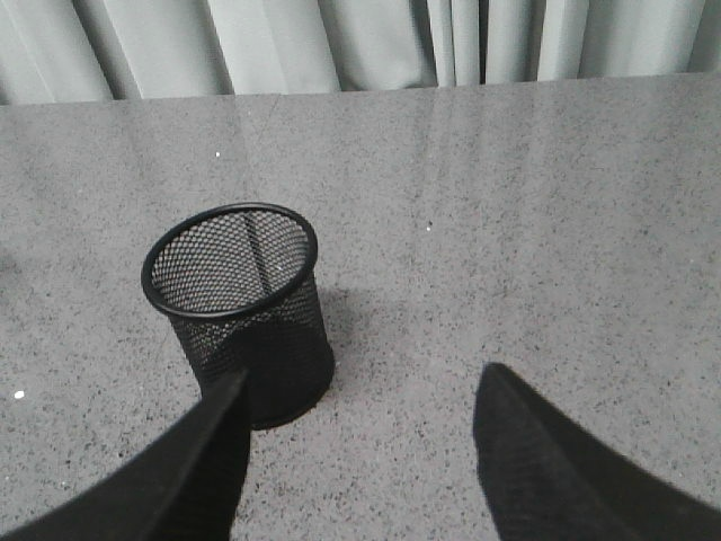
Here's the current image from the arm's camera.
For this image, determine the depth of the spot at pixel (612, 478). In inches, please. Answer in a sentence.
Along the camera's viewing axis, the spot at pixel (612, 478) is 2.8 in out.
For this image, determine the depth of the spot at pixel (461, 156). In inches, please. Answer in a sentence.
Along the camera's viewing axis, the spot at pixel (461, 156) is 20.6 in out.
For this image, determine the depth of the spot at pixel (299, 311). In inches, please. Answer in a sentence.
Along the camera's viewing axis, the spot at pixel (299, 311) is 11.0 in out.
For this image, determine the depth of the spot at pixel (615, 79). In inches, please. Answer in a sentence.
Along the camera's viewing axis, the spot at pixel (615, 79) is 24.1 in out.
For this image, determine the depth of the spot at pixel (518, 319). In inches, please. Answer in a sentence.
Along the camera's viewing axis, the spot at pixel (518, 319) is 14.2 in out.
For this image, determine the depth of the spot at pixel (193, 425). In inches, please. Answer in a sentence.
Along the camera's viewing axis, the spot at pixel (193, 425) is 3.5 in out.
